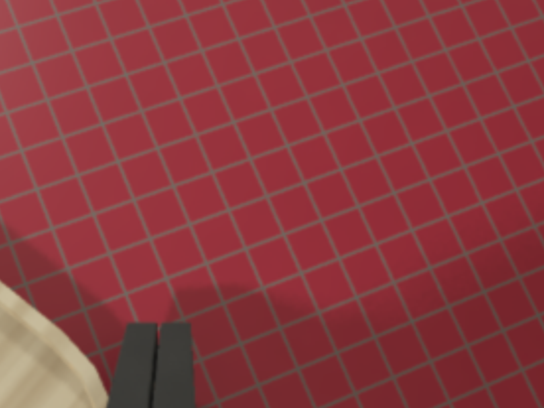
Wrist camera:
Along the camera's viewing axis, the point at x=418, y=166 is 8.0 inches out.
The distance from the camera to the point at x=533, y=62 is 8.6 inches.
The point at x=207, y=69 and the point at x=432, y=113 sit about 2.2 inches from each other.
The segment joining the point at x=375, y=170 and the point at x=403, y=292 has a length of 1.2 inches.
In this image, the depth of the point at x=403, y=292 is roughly 7.5 inches.
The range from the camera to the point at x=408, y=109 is 8.1 inches.
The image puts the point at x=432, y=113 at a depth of 8.2 inches.
